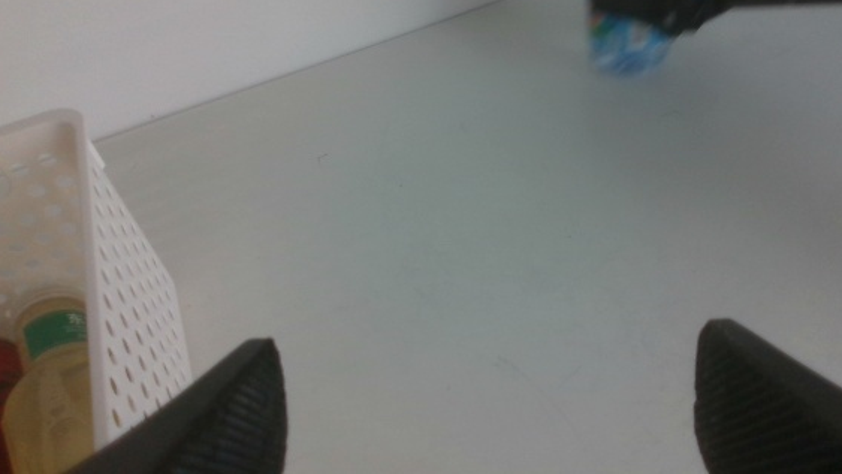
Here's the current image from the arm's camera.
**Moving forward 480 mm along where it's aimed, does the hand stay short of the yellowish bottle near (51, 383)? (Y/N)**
N

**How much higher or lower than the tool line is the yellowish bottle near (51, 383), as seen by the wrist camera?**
down: 148 mm

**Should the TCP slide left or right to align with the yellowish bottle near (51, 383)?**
left

